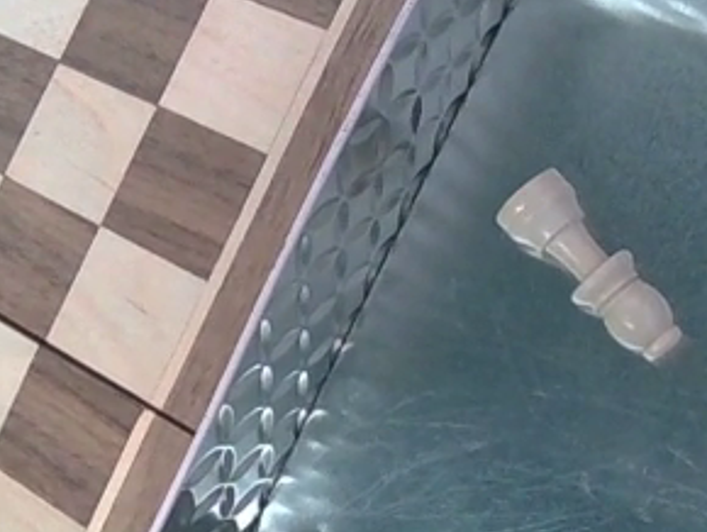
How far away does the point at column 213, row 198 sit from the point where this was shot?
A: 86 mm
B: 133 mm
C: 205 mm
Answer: C
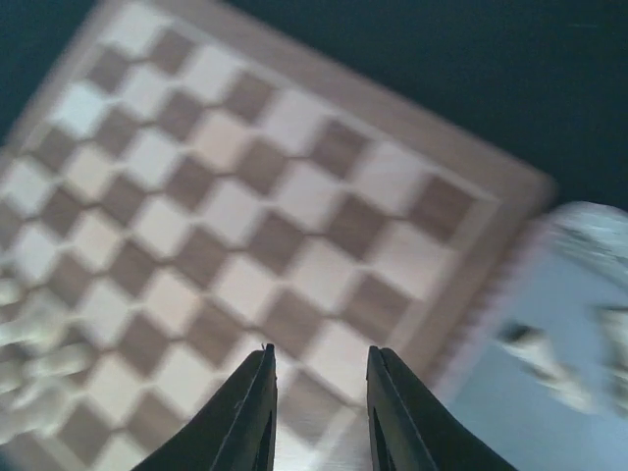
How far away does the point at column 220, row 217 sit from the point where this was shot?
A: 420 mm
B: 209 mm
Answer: B
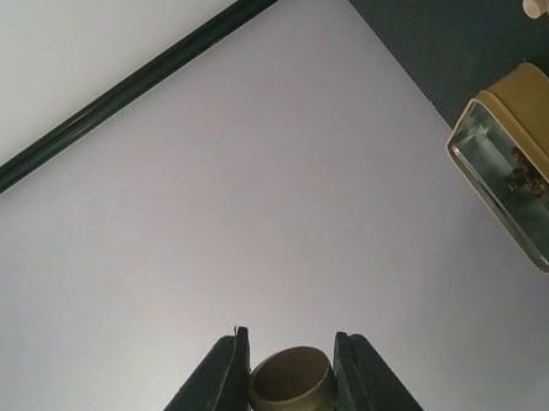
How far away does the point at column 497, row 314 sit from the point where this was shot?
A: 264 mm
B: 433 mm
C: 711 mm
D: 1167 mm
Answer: C
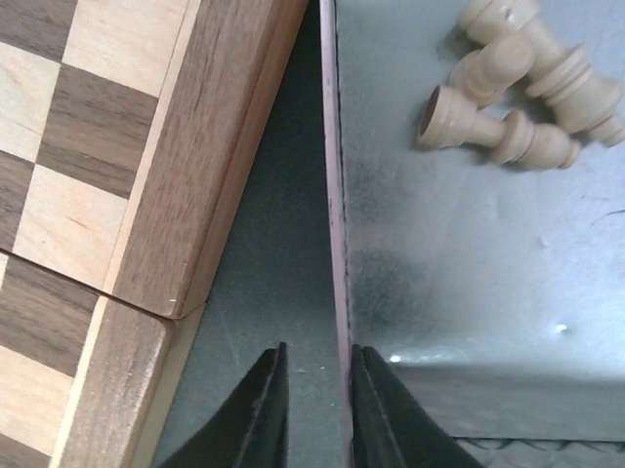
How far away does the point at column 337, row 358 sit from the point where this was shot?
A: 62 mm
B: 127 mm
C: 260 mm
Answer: B
